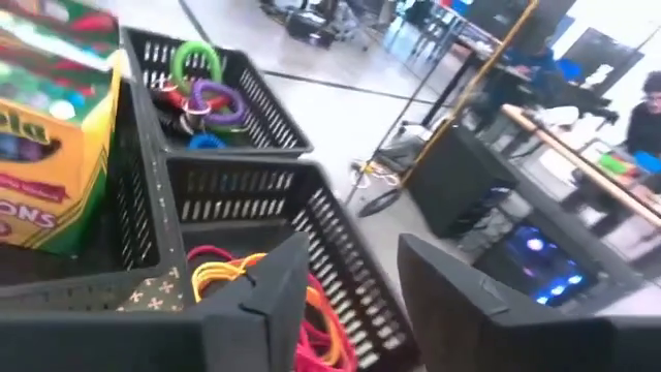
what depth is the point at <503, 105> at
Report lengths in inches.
89.5
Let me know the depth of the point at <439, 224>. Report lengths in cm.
219.6
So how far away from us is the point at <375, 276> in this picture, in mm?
198
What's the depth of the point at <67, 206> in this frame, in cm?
14.8
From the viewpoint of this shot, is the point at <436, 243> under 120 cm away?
no
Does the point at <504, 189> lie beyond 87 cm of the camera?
yes
